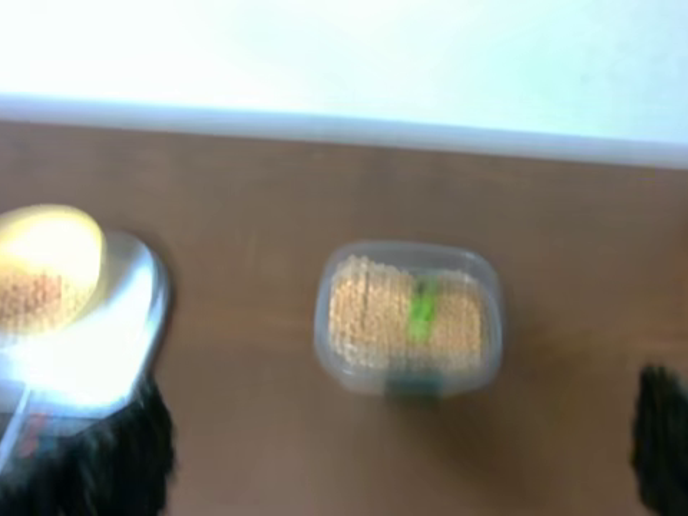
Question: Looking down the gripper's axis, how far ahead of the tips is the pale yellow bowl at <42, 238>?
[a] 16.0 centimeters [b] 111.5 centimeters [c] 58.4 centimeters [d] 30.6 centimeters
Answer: d

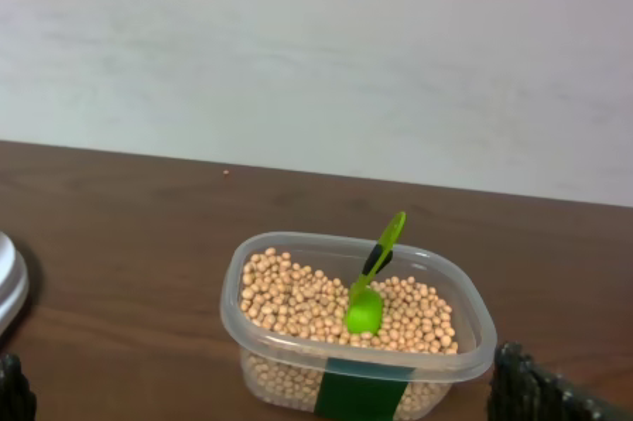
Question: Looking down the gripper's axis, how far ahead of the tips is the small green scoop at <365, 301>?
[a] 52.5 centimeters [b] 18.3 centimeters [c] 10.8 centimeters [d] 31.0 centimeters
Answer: b

